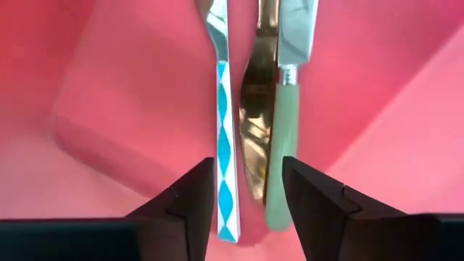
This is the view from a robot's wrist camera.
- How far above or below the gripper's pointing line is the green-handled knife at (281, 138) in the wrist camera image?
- Up: 0.003 m
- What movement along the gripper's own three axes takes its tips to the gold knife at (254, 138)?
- Right: 0.003 m / up: 0.002 m / forward: 0.033 m
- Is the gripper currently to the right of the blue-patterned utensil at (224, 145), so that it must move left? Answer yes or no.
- Yes
